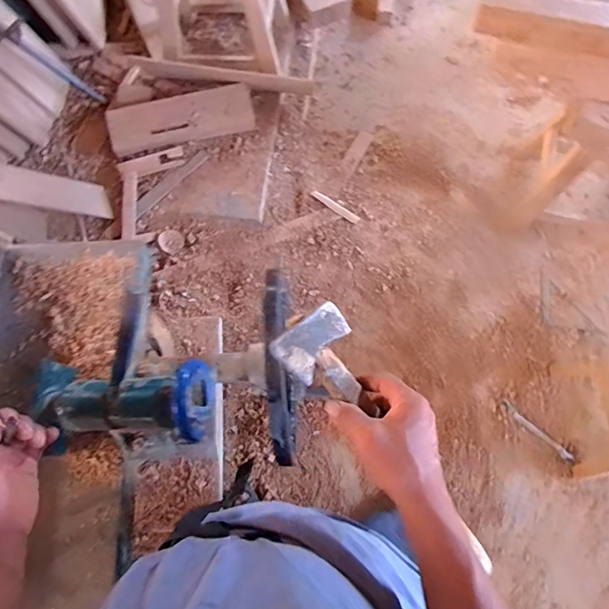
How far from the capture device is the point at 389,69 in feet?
6.16

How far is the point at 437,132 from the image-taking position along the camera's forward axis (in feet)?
5.85

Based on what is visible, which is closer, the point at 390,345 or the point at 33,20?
the point at 390,345

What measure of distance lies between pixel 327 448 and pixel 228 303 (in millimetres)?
567

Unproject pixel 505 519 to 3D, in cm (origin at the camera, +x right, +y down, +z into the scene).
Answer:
(59.2, 63.2, 135.1)

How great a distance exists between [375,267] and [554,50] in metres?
0.78

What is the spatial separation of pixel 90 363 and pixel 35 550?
0.25 metres

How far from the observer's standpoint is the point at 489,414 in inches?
56.19

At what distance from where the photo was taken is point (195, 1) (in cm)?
176.3

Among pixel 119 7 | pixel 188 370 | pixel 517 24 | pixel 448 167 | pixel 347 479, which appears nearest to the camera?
pixel 188 370

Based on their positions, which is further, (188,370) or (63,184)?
(63,184)

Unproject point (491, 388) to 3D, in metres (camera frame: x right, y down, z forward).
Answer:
(0.593, 0.264, 1.452)

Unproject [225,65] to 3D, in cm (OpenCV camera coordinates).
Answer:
(-29.5, -89.3, 171.9)

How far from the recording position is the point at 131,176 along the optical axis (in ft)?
5.37

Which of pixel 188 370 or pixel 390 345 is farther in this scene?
pixel 390 345

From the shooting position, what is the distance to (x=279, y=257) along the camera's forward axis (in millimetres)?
1619

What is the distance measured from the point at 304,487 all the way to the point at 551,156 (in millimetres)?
1344

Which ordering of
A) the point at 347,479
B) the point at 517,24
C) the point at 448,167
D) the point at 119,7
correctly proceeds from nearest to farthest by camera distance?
the point at 517,24 < the point at 347,479 < the point at 448,167 < the point at 119,7

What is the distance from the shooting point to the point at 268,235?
1624 millimetres

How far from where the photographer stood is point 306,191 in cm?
167.4

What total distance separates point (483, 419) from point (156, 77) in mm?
1710

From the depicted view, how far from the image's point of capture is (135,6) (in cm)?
205.6

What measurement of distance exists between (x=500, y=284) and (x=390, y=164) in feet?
1.96
